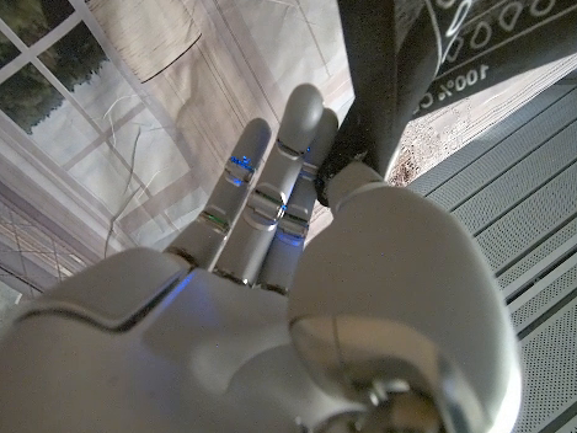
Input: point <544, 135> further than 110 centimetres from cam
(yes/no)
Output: Yes.
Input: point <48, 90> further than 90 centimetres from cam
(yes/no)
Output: No.
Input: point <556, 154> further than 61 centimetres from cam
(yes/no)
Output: Yes.
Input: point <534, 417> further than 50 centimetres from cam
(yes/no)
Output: Yes.
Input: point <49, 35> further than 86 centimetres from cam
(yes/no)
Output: No.
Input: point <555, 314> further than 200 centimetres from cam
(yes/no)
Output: No.
